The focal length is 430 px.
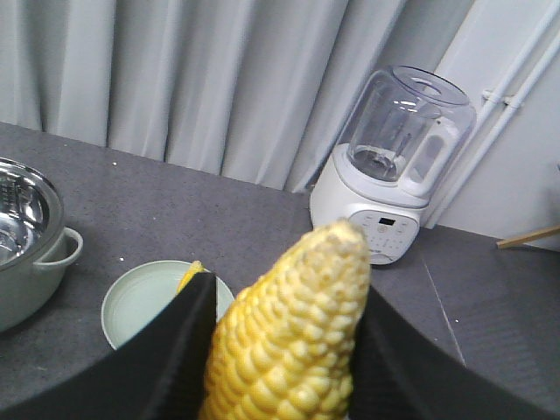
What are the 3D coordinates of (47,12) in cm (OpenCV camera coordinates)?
(-42.2, -33.9, 79.4)

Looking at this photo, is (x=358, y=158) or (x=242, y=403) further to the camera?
(x=358, y=158)

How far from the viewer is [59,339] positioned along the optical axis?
0.592 m

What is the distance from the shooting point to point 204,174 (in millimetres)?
972

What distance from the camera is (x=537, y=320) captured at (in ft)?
2.990

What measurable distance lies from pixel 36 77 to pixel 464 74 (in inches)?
32.95

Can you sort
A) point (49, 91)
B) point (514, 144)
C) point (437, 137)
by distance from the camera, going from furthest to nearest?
point (514, 144)
point (49, 91)
point (437, 137)

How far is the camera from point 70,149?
0.907m

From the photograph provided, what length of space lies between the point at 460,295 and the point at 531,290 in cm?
20.9

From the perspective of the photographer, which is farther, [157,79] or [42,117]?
[42,117]

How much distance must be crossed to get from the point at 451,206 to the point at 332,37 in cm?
51.5

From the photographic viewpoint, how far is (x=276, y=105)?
2.970 ft

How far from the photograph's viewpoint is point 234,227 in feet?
2.841

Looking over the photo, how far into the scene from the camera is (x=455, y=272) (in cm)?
96.1

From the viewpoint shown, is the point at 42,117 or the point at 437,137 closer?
the point at 437,137

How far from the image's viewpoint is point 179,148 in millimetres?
965

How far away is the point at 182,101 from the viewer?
908 millimetres

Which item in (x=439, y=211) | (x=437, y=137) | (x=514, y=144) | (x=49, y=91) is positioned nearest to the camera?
(x=437, y=137)

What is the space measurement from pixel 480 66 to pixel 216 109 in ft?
1.719

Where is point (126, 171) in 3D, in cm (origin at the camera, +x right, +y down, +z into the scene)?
(-31.8, -5.5, 90.2)

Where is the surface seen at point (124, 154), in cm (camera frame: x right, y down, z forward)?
(-33.7, -9.6, 94.7)

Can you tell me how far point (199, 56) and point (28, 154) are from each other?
1.274 feet

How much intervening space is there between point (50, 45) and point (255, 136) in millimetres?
433
